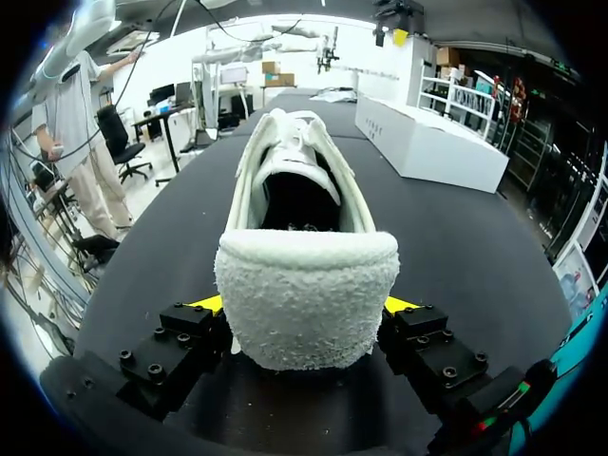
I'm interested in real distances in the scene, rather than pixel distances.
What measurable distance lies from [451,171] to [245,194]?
0.366 m

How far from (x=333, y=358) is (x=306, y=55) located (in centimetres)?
455.2

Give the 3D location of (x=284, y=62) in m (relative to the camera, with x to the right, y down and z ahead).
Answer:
(-0.437, -3.309, 3.120)

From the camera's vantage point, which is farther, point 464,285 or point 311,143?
point 464,285

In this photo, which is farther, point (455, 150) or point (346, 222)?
point (455, 150)

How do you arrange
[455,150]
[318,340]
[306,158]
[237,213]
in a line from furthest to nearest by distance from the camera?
[455,150] > [306,158] > [237,213] > [318,340]

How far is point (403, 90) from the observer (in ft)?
11.817

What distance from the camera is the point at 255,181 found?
0.111m

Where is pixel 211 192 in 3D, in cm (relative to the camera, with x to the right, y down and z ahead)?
(-12.9, -4.3, 25.1)

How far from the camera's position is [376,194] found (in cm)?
26.1

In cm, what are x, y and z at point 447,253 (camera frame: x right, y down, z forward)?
(15.8, 3.2, 18.2)

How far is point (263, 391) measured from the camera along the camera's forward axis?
90mm

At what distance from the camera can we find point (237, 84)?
3520mm

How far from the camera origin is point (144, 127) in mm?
2973

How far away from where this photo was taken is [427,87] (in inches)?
128.74

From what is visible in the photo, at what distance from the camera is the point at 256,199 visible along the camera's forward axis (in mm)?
116

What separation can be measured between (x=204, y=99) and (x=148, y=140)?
2985 millimetres

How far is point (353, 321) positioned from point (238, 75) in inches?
189.84

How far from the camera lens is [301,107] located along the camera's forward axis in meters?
0.796

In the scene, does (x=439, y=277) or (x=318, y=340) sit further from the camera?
(x=439, y=277)

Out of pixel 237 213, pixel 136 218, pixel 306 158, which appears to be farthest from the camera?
pixel 136 218

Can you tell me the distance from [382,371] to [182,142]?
8.685 ft

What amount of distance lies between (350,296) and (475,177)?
1.394 feet
